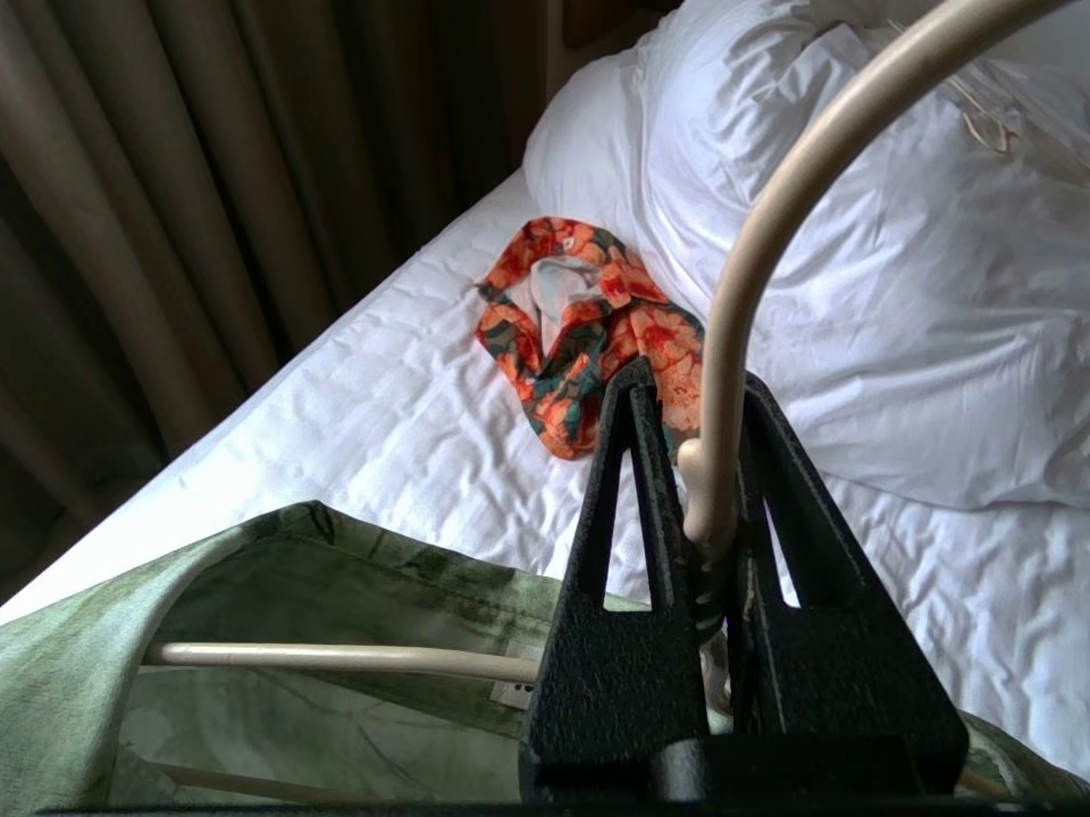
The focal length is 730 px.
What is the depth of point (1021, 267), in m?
0.77
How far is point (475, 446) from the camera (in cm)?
88.0
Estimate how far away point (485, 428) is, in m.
0.90
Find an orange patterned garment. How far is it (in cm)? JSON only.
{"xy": [584, 329], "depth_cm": 86.1}
